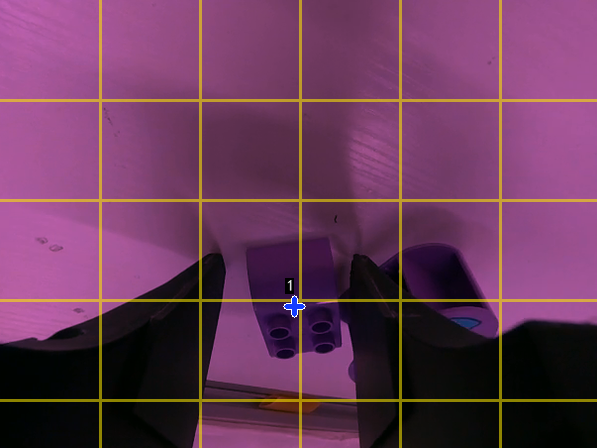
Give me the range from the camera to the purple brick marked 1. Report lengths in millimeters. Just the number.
137
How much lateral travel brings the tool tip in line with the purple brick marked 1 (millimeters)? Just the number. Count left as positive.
-6
